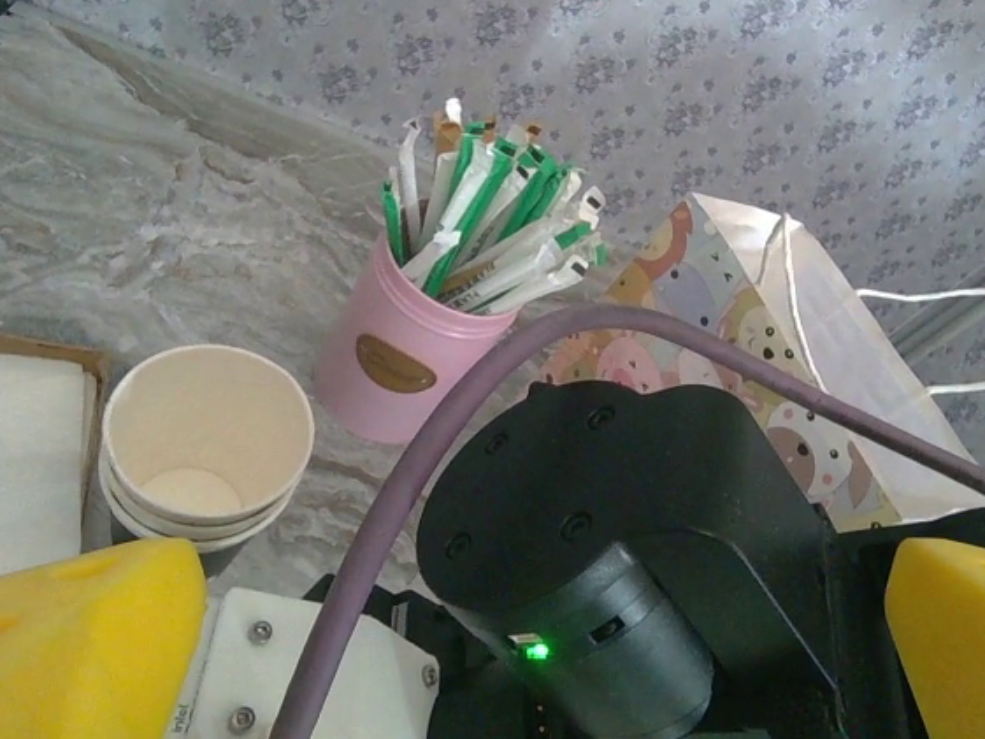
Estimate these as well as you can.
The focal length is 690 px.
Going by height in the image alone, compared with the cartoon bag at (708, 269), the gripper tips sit lower.
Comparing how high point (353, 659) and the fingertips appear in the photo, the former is lower.
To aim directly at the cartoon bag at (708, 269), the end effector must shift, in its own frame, down.
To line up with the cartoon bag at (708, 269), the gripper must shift right.
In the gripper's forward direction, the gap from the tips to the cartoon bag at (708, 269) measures 30.0 cm.
